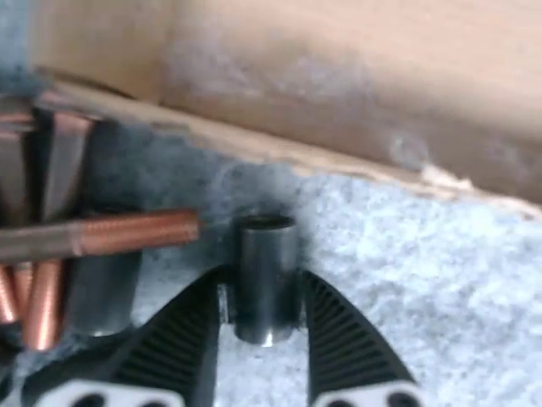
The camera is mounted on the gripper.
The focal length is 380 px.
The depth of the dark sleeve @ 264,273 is 10.6 cm.
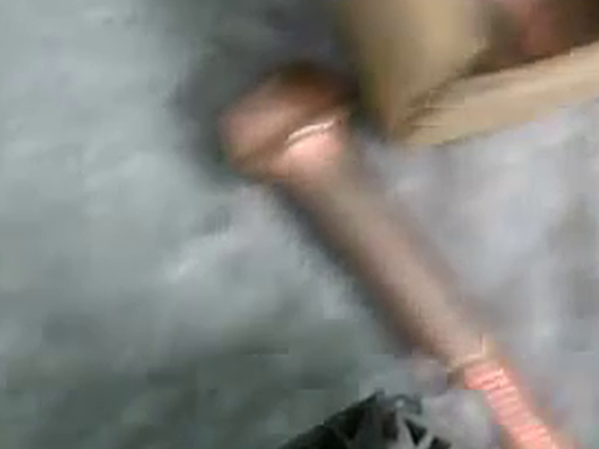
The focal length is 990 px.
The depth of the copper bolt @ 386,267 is 14.1 cm.
